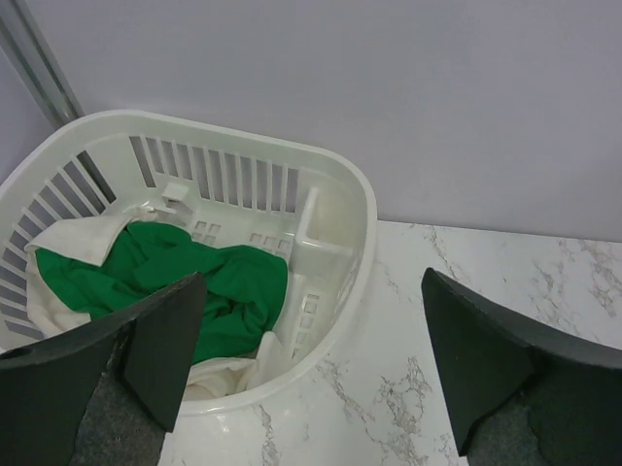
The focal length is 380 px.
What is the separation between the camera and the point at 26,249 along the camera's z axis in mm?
411

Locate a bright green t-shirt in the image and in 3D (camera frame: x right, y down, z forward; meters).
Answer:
(241,280), at (-0.088, 0.053, 0.446)

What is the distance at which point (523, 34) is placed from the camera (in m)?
0.368

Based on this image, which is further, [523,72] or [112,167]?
[112,167]

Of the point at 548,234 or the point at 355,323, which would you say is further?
the point at 548,234

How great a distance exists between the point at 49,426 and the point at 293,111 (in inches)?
17.37

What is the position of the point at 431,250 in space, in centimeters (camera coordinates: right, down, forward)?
(18.0, 2.5, 59.4)

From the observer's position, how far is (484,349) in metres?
0.095

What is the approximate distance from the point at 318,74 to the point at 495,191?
1.024 feet

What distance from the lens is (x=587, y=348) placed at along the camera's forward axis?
77 mm

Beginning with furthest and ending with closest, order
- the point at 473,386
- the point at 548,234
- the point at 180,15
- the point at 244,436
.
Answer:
1. the point at 548,234
2. the point at 244,436
3. the point at 180,15
4. the point at 473,386

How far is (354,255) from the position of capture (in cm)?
44.4

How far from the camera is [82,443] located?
7.3cm

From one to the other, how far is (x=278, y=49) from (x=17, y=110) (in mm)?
303

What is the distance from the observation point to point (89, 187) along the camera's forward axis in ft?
1.710

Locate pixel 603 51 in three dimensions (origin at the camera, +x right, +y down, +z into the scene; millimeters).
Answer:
(286, -183, 377)

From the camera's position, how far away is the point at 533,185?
1.756 feet

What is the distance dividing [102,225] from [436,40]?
0.417 m

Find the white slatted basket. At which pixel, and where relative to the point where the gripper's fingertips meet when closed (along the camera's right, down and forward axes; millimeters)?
(330,184), offset (20, -82, 338)
